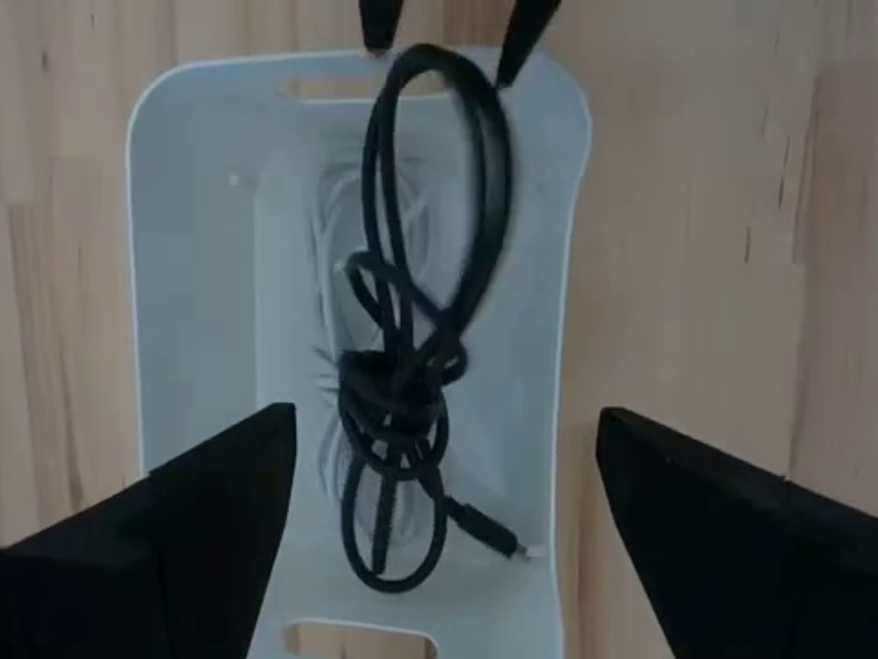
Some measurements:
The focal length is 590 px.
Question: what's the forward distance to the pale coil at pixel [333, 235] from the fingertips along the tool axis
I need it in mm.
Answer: The remaining forward travel before the fingers are even with the pale coil at pixel [333, 235] is 149 millimeters.

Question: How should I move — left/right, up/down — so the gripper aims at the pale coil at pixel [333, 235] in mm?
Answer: To face the pale coil at pixel [333, 235] head-on, the hand should translate 40 millimeters to the left and 10 millimeters up.

